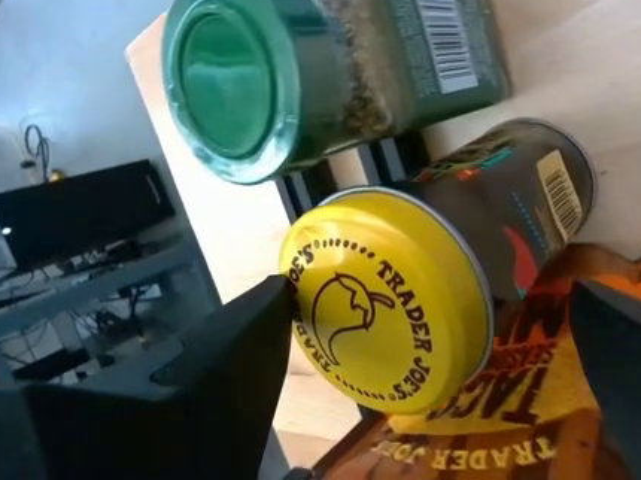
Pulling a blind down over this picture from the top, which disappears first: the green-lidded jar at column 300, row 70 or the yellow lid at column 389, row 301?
The green-lidded jar.

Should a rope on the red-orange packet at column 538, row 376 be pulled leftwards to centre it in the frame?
Yes.

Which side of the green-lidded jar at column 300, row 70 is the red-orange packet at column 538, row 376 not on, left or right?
Left.

